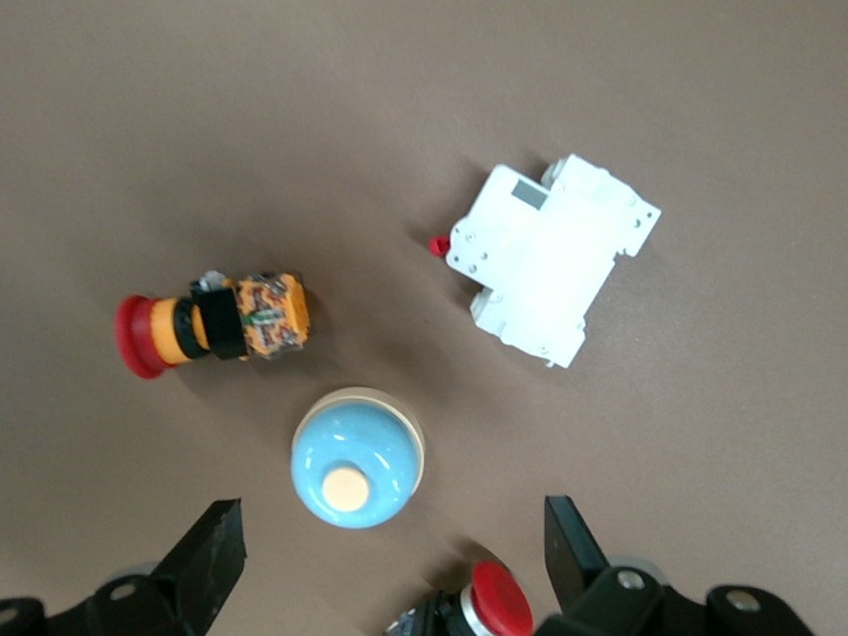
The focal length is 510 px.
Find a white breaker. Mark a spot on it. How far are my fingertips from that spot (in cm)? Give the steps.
Where the fingertips would meet: pixel (393, 506), depth: about 16.4 cm
White breaker: pixel (539, 245), depth: about 20.2 cm
Ahead = object depth - fingertip depth = 20.2 - 16.4 = 3.8 cm
Right of the fingertips: about 5.5 cm
Down from the fingertips: about -8.9 cm
Total distance = sqrt(ahead^2 + right^2 + down^2) = sqrt(3.8^2 + 5.5^2 + (-8.9)^2) = 11.1 cm
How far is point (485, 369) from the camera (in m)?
0.248
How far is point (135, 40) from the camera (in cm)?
22.6
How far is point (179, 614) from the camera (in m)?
0.107
